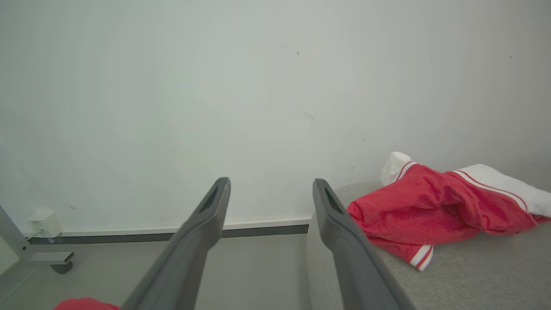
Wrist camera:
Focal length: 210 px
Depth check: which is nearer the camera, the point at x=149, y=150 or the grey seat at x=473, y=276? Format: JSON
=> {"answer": "grey seat at x=473, y=276"}
